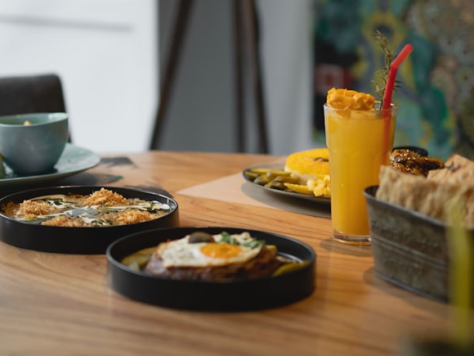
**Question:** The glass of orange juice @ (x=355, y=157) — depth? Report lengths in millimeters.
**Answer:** 1598

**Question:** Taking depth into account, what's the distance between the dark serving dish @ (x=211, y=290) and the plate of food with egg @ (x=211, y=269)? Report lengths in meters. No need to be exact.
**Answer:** 0.03

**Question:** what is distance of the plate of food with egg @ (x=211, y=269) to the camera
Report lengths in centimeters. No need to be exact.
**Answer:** 141

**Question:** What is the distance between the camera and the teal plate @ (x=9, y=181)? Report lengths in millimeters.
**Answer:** 1826

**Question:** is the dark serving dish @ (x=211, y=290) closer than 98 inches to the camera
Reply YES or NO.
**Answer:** YES

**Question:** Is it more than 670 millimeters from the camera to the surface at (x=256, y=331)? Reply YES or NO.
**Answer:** YES

